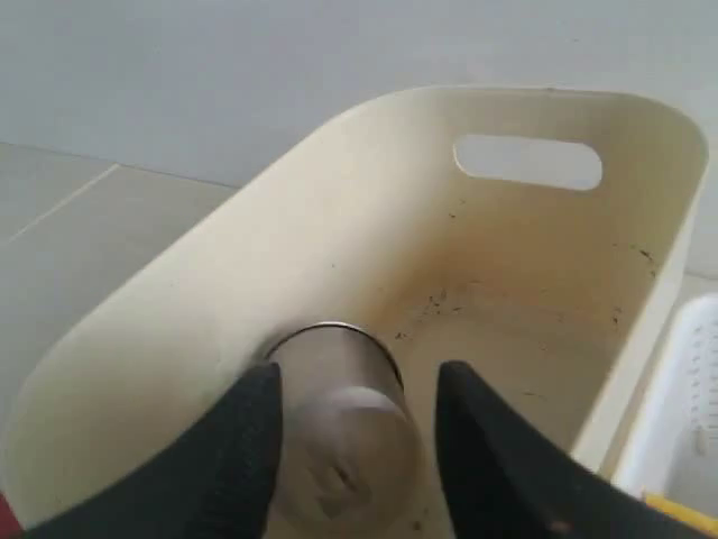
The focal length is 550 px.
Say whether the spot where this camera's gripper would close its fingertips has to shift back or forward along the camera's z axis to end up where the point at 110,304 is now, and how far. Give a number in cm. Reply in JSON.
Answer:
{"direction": "forward", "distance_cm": 9.2}

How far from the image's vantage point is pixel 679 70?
0.254 m

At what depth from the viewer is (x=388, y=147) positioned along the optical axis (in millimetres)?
295

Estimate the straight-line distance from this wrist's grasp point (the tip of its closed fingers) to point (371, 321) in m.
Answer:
0.216

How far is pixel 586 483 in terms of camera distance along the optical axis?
0.073 metres

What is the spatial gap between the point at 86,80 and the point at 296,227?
0.425 metres

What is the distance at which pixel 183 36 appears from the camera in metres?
0.440

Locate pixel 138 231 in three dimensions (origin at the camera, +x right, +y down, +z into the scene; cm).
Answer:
(-21.7, -1.6, 55.3)

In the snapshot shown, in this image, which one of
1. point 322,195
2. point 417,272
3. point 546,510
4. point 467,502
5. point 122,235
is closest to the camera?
point 546,510

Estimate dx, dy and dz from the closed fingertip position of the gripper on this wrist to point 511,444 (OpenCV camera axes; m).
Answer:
(0.022, -0.004, -0.037)

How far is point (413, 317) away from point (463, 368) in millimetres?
244

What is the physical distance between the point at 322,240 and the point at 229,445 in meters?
0.210

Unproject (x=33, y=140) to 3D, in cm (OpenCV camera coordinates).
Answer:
(-45.6, -15.0, 78.8)

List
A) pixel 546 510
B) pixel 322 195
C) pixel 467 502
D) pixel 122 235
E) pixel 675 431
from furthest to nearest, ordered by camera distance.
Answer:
1. pixel 122 235
2. pixel 322 195
3. pixel 675 431
4. pixel 467 502
5. pixel 546 510

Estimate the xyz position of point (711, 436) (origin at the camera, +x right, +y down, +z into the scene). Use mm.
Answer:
(153, 81, 241)

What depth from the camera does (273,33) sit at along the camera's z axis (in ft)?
1.251

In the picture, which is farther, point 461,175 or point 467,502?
point 461,175

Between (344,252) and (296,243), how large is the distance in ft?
0.120

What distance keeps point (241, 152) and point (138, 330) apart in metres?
0.309

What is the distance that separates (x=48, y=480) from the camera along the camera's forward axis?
174 millimetres

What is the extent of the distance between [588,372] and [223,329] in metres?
0.187

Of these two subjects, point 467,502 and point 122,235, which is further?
point 122,235

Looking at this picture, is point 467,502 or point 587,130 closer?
point 467,502

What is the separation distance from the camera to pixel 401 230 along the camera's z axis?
1.061ft

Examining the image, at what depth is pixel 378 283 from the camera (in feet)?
1.090

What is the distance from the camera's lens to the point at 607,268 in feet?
0.902

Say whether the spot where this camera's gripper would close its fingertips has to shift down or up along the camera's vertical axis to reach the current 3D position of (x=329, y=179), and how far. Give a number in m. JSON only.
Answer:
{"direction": "up", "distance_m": 0.069}
